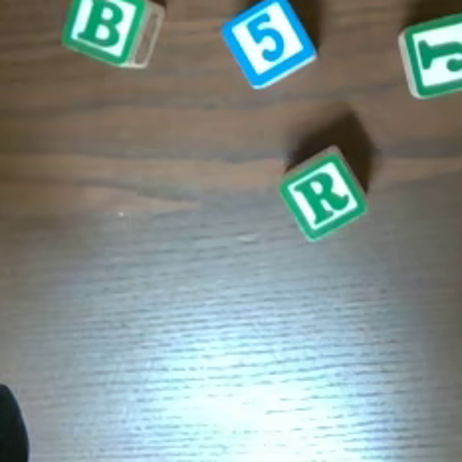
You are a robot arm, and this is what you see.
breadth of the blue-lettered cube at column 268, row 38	3.1cm
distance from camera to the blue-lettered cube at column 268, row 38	26.9cm
